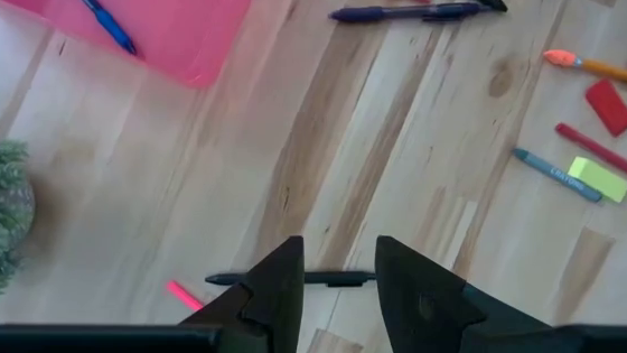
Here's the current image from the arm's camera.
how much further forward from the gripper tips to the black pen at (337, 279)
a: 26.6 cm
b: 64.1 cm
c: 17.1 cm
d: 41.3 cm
c

